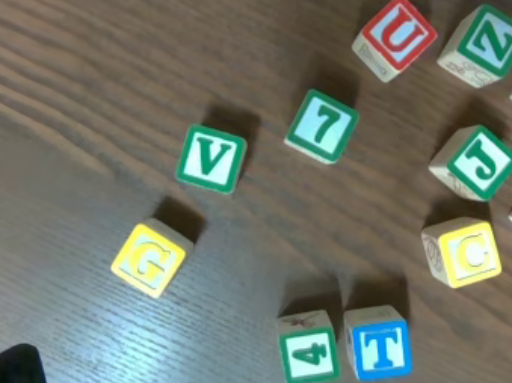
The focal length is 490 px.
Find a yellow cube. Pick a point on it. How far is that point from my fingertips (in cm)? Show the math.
Where the fingertips would meet: pixel (276, 374), depth ≈ 9.5 cm
Yellow cube: pixel (154, 251), depth ≈ 25.6 cm
Forward = object depth - fingertip depth = 25.6 - 9.5 = 16.1 cm
Right of the fingertips ≈ -6.5 cm
Down from the fingertips ≈ -0.8 cm
Distance = √(forward² + right² + down²) = √(16.1² + (-6.5)² + (-0.8)²) = 17.4 cm
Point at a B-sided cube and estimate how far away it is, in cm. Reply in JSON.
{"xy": [474, 163], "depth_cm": 25.9}
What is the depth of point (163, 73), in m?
0.281
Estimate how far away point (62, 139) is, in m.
0.282
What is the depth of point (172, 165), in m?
0.284
